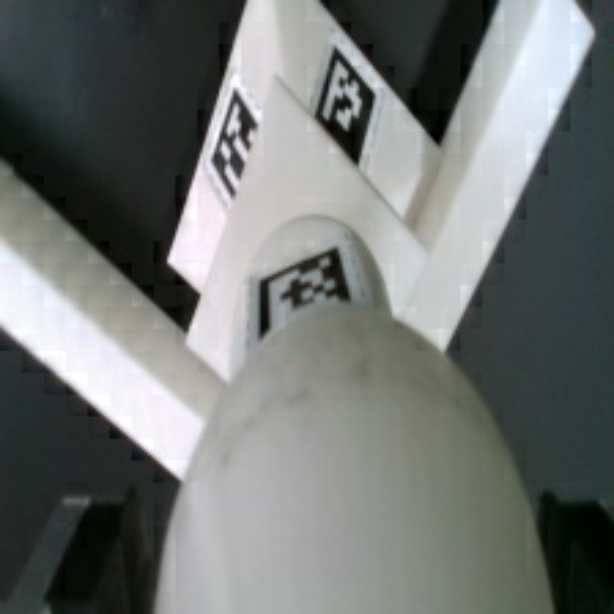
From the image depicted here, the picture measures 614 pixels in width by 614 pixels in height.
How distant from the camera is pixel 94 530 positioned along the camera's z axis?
76 mm

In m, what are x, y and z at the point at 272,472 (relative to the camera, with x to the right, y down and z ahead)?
(-0.005, 0.012, 0.055)

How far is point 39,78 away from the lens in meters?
0.180

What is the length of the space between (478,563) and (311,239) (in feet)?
0.205

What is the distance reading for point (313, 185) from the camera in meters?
0.130

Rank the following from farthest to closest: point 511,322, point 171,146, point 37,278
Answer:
point 511,322 > point 171,146 > point 37,278

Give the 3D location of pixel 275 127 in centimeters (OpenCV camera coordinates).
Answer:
(-1.1, -2.9, 12.6)

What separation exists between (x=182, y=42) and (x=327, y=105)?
63 millimetres

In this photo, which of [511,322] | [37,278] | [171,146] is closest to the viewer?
[37,278]

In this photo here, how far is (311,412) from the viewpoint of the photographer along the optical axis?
56 mm

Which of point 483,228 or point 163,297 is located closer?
point 483,228

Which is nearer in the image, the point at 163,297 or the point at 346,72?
the point at 346,72

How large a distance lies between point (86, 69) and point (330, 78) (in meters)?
0.101

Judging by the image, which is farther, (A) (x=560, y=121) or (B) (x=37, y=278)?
(A) (x=560, y=121)

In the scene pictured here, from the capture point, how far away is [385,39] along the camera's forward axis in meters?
0.182

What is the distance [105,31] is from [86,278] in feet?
0.190

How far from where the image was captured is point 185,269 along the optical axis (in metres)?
0.188

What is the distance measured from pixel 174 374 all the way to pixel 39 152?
0.258 feet

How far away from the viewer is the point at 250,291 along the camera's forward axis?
9.1 cm

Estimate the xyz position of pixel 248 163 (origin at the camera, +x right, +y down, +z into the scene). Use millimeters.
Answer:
(-19, -23, 129)

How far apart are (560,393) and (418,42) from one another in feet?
0.421

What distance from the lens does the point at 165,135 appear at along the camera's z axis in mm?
187

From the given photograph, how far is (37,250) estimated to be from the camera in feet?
0.569
